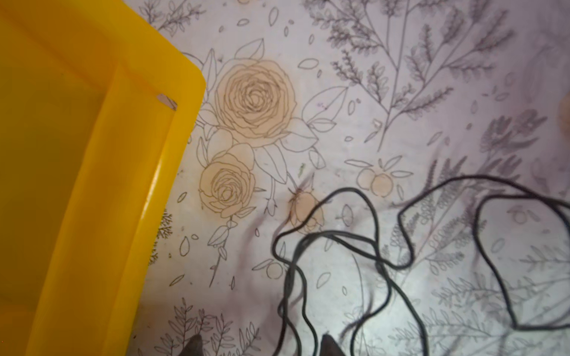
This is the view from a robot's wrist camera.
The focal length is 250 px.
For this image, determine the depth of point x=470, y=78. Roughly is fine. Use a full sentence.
Point x=470, y=78 appears at a camera distance of 135 millimetres.

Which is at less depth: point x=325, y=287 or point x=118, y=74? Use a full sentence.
Comparing how far point x=325, y=287 and point x=118, y=74 are from the camera, the nearer is point x=118, y=74.

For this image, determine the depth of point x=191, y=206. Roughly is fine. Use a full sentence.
The distance between the lens and point x=191, y=206 is 114 millimetres.

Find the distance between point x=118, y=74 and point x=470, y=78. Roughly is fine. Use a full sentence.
Point x=118, y=74 and point x=470, y=78 are 152 millimetres apart.

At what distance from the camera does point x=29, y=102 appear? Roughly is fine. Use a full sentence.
The picture puts point x=29, y=102 at a depth of 110 millimetres.

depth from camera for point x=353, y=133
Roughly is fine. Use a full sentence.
Point x=353, y=133 has a depth from the camera of 126 millimetres.

